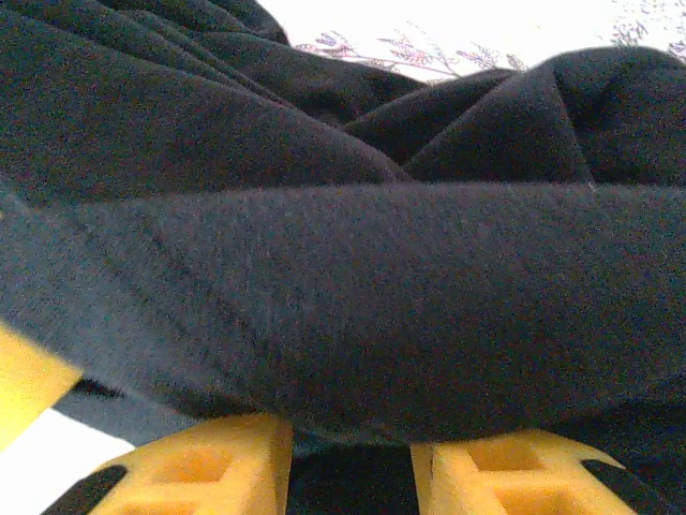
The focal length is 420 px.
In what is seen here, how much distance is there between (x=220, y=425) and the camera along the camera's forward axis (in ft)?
0.252

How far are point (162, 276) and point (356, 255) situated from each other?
0.029 metres

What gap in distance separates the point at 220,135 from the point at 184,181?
0.064 feet

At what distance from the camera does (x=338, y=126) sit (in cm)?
15.8

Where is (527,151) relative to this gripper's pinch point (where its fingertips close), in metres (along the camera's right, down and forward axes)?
(0.048, -0.064, 0.019)

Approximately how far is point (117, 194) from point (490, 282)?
131 mm

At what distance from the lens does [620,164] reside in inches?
4.49

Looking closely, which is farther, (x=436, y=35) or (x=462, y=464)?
(x=436, y=35)

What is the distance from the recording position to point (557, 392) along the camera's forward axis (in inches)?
2.59

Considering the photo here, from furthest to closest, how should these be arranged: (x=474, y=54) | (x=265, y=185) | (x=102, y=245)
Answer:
(x=474, y=54), (x=265, y=185), (x=102, y=245)

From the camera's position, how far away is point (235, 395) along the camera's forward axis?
0.067m

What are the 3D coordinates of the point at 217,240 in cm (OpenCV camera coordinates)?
(-1.9, -0.2, 6.2)

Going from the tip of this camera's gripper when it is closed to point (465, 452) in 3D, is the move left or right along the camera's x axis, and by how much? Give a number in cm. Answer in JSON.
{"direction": "right", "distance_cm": 1.8}

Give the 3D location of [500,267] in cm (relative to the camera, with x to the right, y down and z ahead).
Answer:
(2.3, 0.2, 6.3)

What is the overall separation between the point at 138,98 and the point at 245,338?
12.0cm

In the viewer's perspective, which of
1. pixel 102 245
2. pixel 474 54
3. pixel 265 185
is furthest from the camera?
pixel 474 54

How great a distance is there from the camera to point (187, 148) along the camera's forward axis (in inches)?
5.50

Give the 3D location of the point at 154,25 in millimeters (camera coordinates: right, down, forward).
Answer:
(-73, -88, 157)

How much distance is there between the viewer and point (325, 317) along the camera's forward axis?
6.2cm

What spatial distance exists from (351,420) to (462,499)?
1.9cm

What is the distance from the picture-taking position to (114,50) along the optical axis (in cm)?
14.9

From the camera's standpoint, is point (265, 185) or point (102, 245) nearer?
point (102, 245)

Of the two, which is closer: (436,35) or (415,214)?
(415,214)

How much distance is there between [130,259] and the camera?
0.061m

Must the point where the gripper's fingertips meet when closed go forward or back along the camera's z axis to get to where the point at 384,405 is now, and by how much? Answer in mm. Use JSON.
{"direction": "back", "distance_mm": 28}

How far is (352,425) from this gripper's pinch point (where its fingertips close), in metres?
0.028

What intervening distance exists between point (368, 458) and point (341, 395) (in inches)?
1.63
